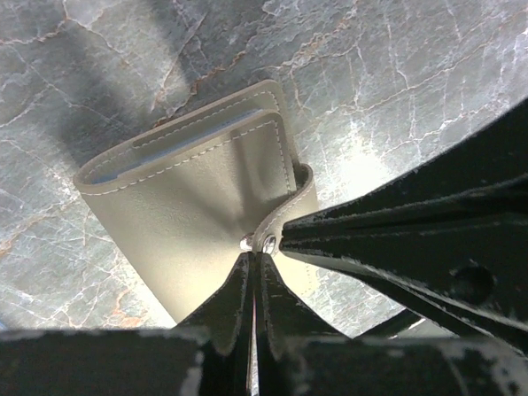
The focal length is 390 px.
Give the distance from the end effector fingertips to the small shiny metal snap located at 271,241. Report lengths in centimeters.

Roughly 1.3 centimetres.

